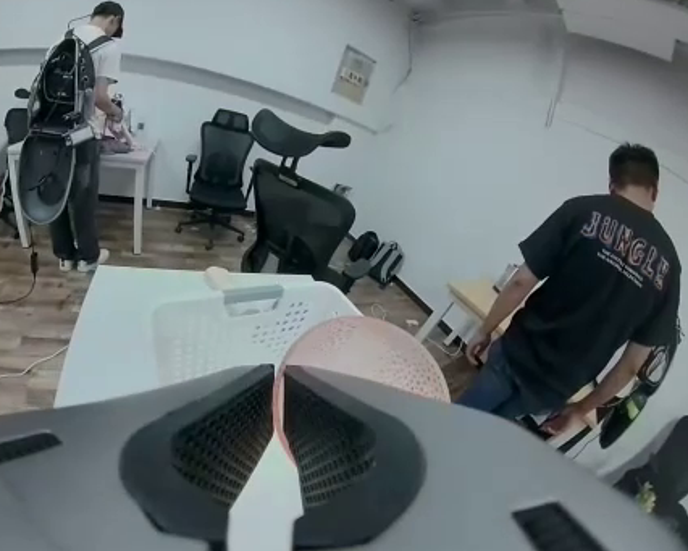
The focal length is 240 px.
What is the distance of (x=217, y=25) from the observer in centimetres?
128.2

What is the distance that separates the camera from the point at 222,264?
185.8cm

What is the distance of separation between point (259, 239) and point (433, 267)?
2.043 meters

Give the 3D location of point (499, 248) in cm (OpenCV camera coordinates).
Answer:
(142.9, -21.4, 214.7)

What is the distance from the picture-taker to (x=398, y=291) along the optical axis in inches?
113.77

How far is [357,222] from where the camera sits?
347.4 cm

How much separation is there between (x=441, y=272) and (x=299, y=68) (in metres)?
2.581

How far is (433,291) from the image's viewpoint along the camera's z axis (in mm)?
2680

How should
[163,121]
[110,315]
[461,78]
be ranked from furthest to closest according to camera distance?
[461,78] → [163,121] → [110,315]

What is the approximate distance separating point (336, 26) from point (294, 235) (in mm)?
2563

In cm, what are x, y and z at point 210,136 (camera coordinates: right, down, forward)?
(-118.9, -129.0, 179.6)

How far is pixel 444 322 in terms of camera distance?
8.423ft

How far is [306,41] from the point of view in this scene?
180.0 cm

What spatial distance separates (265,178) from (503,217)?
84.02 inches

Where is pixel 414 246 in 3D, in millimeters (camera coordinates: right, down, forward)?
(807, -318, 2823)

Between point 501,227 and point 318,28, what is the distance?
2.629 meters

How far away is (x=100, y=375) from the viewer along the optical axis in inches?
10.21

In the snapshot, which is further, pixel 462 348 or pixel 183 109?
pixel 462 348

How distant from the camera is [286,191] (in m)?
0.885

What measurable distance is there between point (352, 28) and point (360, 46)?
22.4 cm

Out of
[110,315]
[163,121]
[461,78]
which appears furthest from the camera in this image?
[461,78]

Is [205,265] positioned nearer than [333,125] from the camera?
Yes

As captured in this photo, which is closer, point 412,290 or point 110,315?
point 110,315
